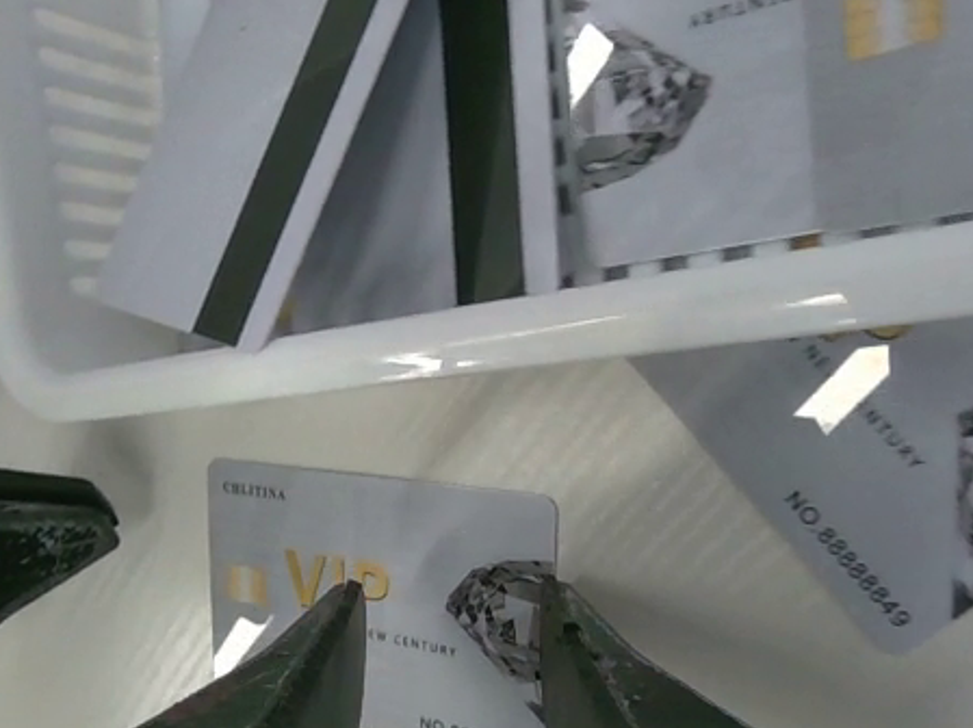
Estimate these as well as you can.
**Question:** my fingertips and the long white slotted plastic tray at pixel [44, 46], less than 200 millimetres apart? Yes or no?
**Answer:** yes

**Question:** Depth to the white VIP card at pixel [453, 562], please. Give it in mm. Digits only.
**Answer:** 161

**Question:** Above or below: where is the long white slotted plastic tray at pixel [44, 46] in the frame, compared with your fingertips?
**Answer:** above

